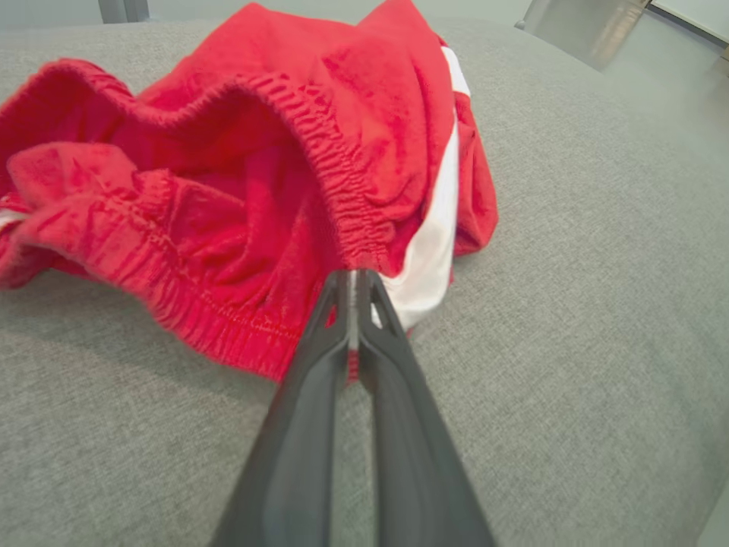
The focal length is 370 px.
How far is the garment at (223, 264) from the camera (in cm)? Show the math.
Physical size ≈ 10.8 cm
Edges: (168, 74), (254, 371)
Size in the image = √((254 − 168)² + (371 − 74)²) = 309 px
Distance from the camera = focal length × physical size / size in the image = 370 × 10.8 / 309 = 12.9 cm
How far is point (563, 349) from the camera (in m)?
0.17
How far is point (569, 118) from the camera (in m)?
0.32
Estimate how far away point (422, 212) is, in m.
0.12
